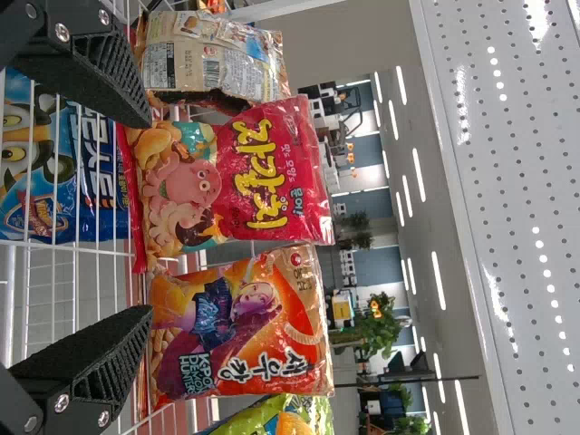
How far from the camera would you say the holed panel near (507, 181) is in cm? Just the number.
39.1
Depth comparison between the surface at (149, 352) and the surface at (63, 17): which is farther?
surface at (149, 352)
Is distance camera to the surface at (488, 251) smaller than 30 cm? Answer yes or no.
no
I'm checking: the surface at (45, 179) further than 63 cm from the camera? Answer yes or no.
no
Distance of the holed panel near (507, 181) relative to the surface at (436, 60) in cm? Just the number.
17.1
how far is the surface at (43, 207) from the surface at (45, 179) in real life
[cm] Just the number.
3.0
distance from the surface at (488, 251) to the surface at (63, 17) in cm? Just the number.
40.1
The surface at (43, 207) — depth in cm? Just the number.
38.9
